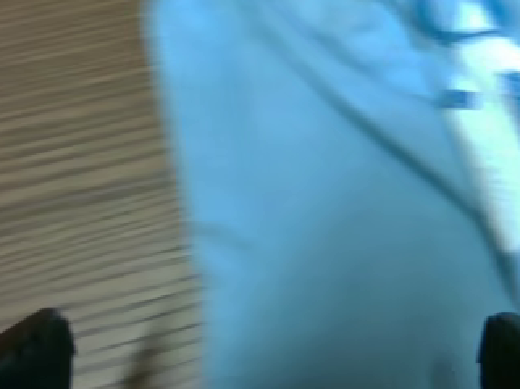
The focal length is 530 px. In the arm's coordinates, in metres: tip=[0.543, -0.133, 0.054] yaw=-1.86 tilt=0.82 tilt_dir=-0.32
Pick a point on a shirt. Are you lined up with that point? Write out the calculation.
Shirt: at (410, 183)
Spot straight below the gripper: (267, 349)
Error right in the picture ≈ 0.042 m
Error up in the picture ≈ 0.047 m
Picture right, in the arm's axes = (cos(yaw), sin(yaw)) = (cos(-1.86), sin(-1.86)) = (-0.285, -0.958)
Picture up, in the arm's axes = (-sin(yaw), cos(yaw)) = (0.958, -0.285)
Move = error right · picture right + error up · picture up = 0.042 · (-0.285, -0.958) + 0.047 · (0.958, -0.285) = (0.033, -0.054) m
New position = tip + move = (0.543, -0.133) + (0.033, -0.054) = (0.576, -0.187) m
Distance to move = √(0.033² + (-0.054)²) = 0.063 m
Lined up (within 0.02 m)? 0.063 ≥ 0.02, so no
